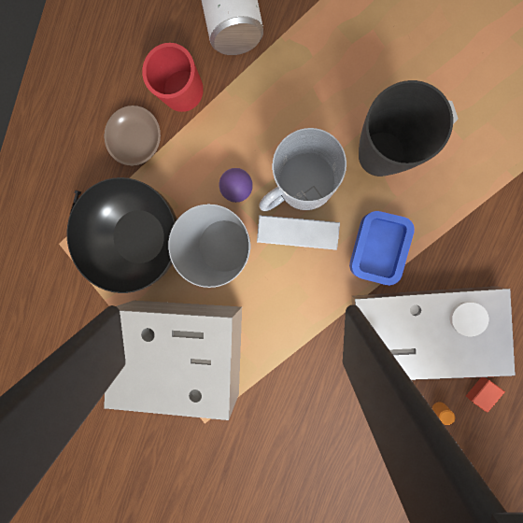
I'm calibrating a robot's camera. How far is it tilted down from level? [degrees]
Roughly 83°.
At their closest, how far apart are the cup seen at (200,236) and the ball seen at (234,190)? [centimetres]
Roughly 2 cm.
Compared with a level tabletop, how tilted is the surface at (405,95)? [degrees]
Roughly 86°.
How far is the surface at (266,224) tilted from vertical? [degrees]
Roughly 90°.
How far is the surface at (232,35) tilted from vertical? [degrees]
Roughly 0°.
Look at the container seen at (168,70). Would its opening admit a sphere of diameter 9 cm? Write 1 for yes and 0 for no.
0
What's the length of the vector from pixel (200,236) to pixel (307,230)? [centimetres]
Roughly 14 cm.
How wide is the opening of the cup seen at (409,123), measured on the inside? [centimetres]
Roughly 7 cm.
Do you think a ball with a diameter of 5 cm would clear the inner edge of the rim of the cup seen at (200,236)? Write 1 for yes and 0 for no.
1
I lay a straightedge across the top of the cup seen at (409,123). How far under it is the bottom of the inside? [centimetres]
Roughly 10 cm.
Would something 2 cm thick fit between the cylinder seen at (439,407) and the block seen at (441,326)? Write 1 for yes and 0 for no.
1
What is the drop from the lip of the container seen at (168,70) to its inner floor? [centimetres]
Roughly 5 cm.
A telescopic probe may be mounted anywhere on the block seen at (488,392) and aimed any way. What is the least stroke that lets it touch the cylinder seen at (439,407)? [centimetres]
Roughly 3 cm.
